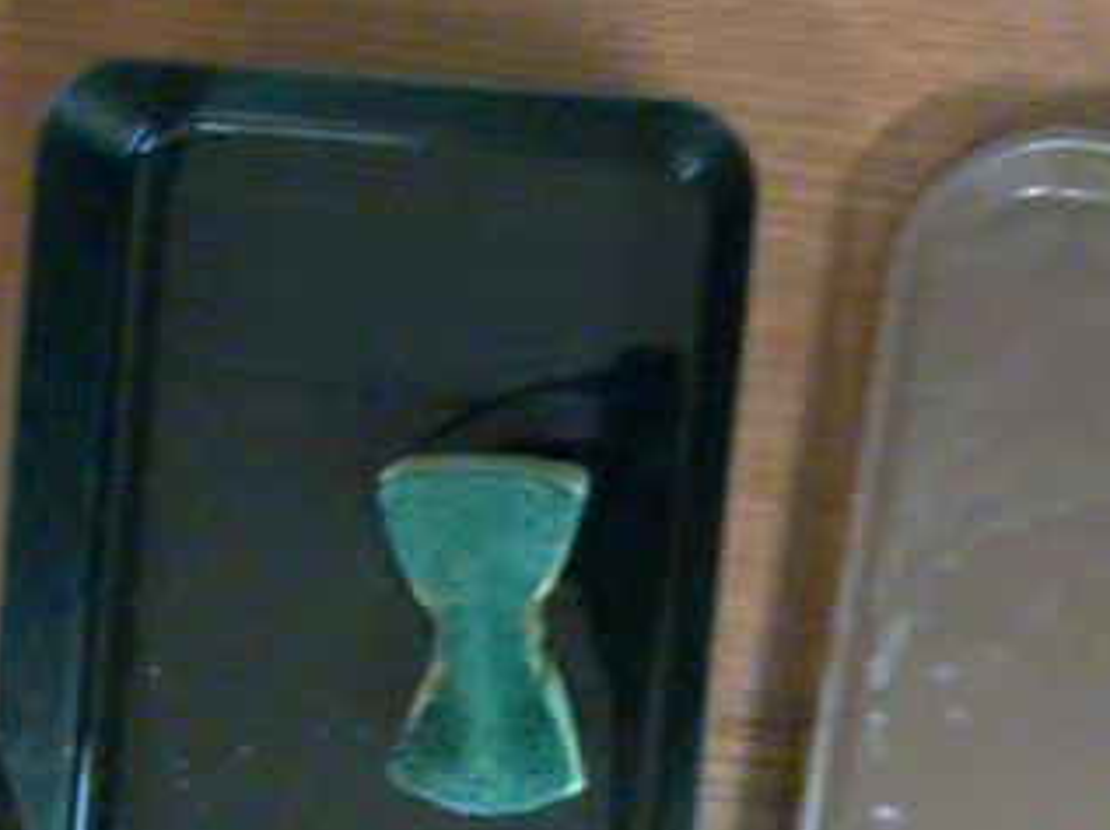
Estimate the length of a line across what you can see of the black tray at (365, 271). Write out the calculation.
Real span ≈ 19.2 cm
Edge pixels: (12, 535), (714, 592)
Apparent span = √((714 − 12)² + (592 − 535)²) = 704 px
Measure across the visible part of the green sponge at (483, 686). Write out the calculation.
Real span ≈ 9.5 cm
Edge pixels: (483, 457), (483, 814)
Apparent span = 814 − 457 = 357 px
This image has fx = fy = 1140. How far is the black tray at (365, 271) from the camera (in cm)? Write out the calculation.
Distance from the camera = focal length × real span ÷ apparent span = 1140 × 19.2 ÷ 704 = 31.1 cm
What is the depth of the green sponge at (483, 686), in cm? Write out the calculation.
Distance from the camera = focal length × real span ÷ apparent span = 1140 × 9.5 ÷ 357 = 30.3 cm
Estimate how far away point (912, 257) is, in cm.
31.9
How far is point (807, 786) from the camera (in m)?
0.326
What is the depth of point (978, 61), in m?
0.324
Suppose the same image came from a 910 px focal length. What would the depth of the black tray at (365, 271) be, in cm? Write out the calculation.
Distance from the camera = focal length × real span ÷ apparent span = 910 × 19.2 ÷ 704 = 24.8 cm
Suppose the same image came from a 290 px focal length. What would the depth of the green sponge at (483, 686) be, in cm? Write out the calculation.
Distance from the camera = focal length × real span ÷ apparent span = 290 × 9.5 ÷ 357 = 7.7 cm
